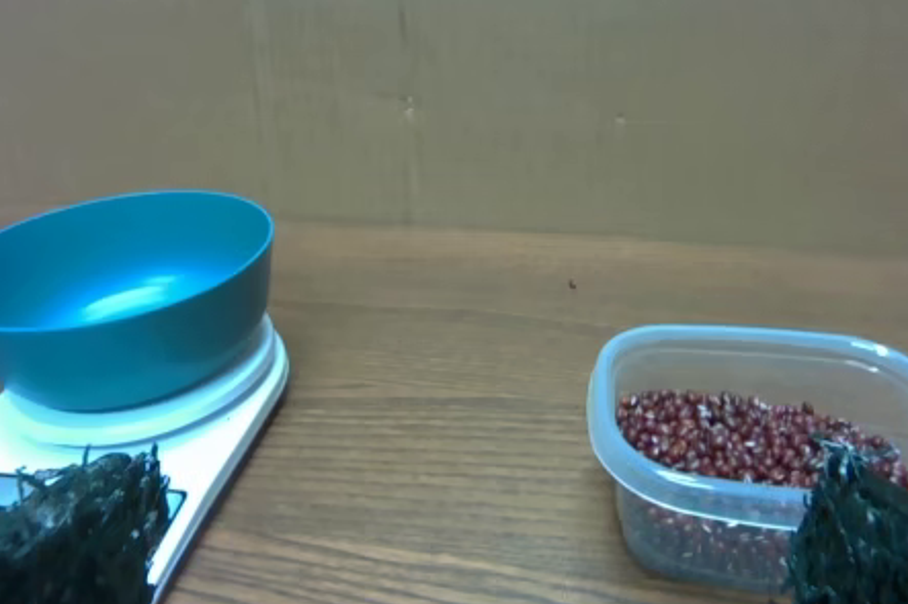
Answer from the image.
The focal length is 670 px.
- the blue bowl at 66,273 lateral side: left
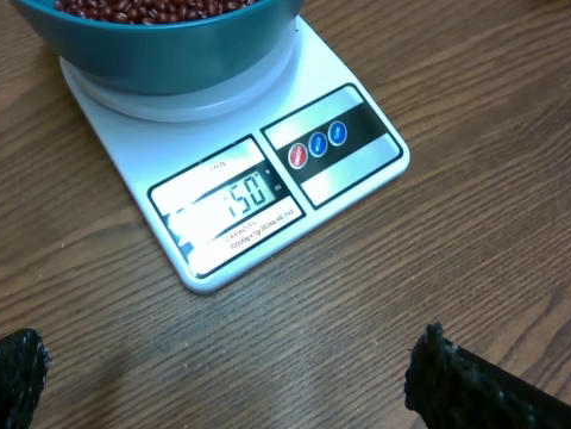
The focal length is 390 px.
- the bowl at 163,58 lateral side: left
